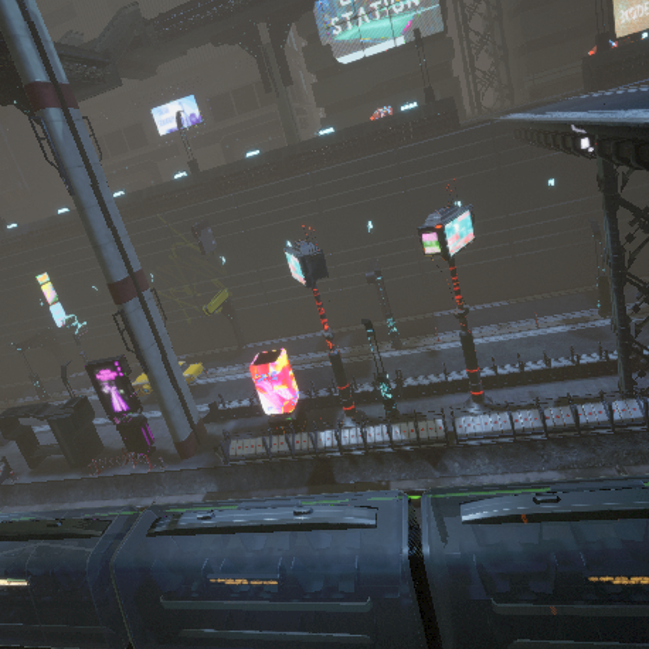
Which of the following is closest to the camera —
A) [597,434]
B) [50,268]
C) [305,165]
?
[597,434]

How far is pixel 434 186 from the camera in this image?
2963cm

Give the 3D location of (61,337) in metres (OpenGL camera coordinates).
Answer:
(-24.01, -1.03, -40.55)

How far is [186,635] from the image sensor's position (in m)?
12.8

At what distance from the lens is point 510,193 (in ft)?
95.9

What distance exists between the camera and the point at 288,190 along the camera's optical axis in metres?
31.4

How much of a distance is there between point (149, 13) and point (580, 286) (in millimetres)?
45612

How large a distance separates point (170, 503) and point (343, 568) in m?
12.7

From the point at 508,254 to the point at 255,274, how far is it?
18.1m

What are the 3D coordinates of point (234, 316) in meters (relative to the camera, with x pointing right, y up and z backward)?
(-7.26, 0.82, -36.01)

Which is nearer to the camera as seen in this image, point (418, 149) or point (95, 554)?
point (95, 554)

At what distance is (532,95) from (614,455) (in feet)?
96.1

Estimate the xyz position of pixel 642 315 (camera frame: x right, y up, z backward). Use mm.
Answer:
(17491, 700, -25950)

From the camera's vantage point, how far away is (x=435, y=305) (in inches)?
1315

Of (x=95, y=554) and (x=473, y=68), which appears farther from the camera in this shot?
(x=473, y=68)

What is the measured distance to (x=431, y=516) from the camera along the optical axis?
12.1 meters

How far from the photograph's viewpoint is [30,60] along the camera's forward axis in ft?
56.4

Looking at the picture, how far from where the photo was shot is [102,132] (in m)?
47.0

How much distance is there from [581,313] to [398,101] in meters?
22.4

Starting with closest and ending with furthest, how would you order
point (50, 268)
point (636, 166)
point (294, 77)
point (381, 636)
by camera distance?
point (381, 636), point (636, 166), point (50, 268), point (294, 77)

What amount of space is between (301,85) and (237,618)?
5130cm

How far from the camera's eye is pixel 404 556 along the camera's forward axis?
34.8 feet

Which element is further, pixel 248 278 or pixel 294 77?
pixel 294 77
